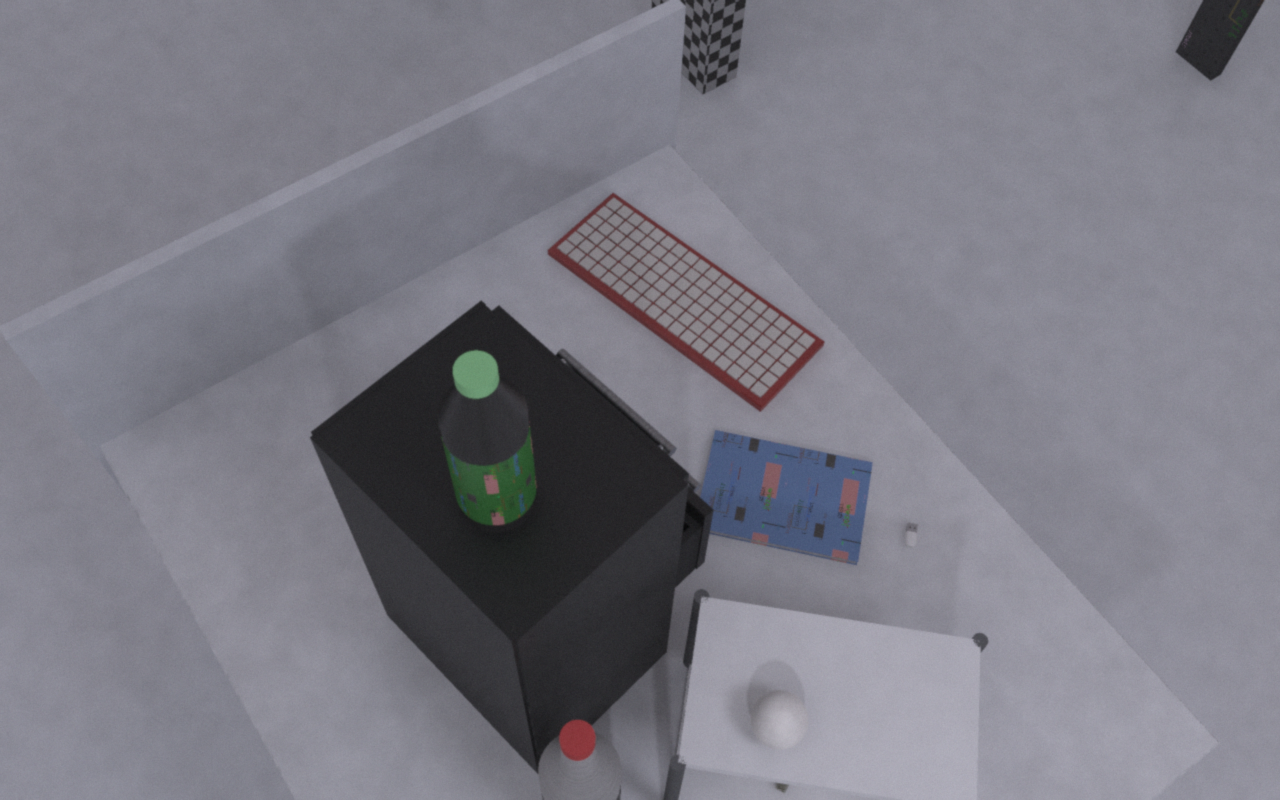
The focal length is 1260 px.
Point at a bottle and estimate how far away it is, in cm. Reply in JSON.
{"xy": [488, 445], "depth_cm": 88.1}
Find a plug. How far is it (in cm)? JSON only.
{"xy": [911, 535], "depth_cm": 146.5}
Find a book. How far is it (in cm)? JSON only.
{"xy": [787, 496], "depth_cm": 148.5}
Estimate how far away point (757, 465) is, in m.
1.504
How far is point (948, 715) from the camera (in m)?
1.166
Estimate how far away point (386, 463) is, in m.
1.032
